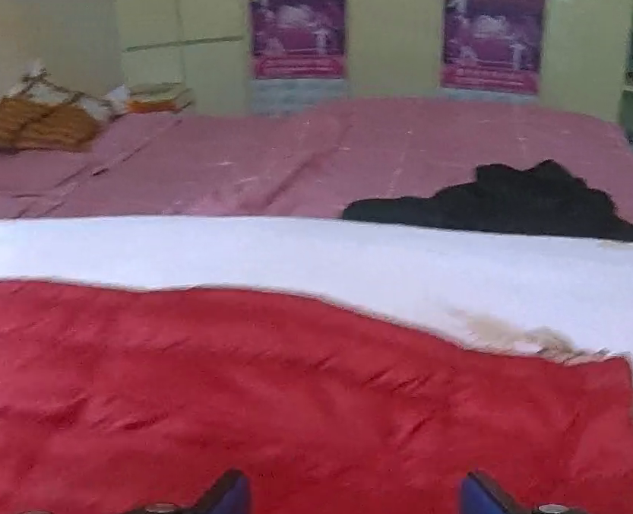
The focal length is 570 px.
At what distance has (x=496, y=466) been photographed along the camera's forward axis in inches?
6.55

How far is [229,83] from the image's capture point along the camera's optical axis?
88.71 inches

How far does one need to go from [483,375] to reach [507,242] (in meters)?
0.220

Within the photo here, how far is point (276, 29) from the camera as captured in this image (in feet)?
6.938

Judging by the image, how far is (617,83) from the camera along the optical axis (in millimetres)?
1944

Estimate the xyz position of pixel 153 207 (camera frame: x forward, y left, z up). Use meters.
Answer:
(1.193, 0.349, 0.113)

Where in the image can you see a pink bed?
[281,156]

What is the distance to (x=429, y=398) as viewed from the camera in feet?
0.628

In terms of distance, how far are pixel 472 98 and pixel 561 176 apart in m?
1.252

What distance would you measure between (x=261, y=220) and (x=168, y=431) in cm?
27.0

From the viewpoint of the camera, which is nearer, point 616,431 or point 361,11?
point 616,431

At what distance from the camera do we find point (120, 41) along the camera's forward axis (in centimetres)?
221.6

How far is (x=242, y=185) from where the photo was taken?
1128 mm

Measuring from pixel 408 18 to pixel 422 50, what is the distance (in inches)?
5.35

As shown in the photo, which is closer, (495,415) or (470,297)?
(495,415)

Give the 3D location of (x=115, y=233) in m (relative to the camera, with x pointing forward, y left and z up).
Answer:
(0.429, 0.158, 0.022)

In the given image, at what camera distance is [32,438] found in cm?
16.8

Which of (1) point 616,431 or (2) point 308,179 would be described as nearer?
(1) point 616,431
